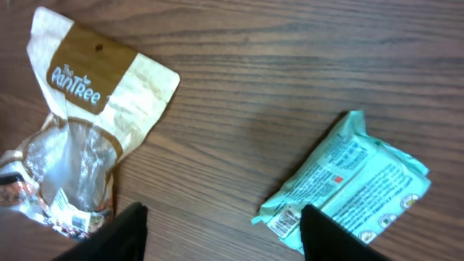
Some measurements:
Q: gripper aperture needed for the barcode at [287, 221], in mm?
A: 15 mm
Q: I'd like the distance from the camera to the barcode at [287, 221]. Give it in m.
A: 0.192 m
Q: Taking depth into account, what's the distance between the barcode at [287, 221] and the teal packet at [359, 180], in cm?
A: 6.6 cm
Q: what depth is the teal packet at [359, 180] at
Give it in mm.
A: 163 mm
